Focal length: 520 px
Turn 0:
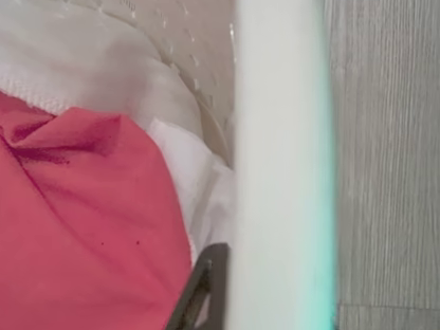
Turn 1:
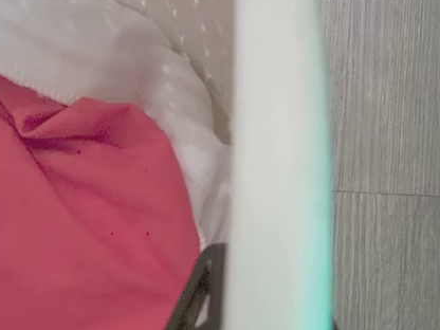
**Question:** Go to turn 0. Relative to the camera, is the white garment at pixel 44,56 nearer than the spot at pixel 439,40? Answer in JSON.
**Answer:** {"estimate": true}

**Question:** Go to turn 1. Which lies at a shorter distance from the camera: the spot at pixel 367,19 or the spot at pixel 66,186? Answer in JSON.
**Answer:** {"estimate": "spot at pixel 66,186"}

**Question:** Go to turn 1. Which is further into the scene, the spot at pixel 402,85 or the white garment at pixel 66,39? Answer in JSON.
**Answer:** {"estimate": "spot at pixel 402,85"}

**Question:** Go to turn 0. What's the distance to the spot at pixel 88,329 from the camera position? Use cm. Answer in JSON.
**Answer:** {"estimate_cm": 15.6}

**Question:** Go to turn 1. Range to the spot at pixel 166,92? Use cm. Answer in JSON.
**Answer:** {"estimate_cm": 18.4}

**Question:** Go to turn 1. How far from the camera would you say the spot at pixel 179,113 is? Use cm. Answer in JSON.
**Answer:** {"estimate_cm": 18.3}

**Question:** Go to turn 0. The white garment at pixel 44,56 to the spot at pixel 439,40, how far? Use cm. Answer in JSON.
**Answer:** {"estimate_cm": 26.2}

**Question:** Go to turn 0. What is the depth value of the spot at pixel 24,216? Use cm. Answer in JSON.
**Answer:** {"estimate_cm": 15.8}

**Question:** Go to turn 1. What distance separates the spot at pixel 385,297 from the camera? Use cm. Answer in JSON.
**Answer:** {"estimate_cm": 36.7}

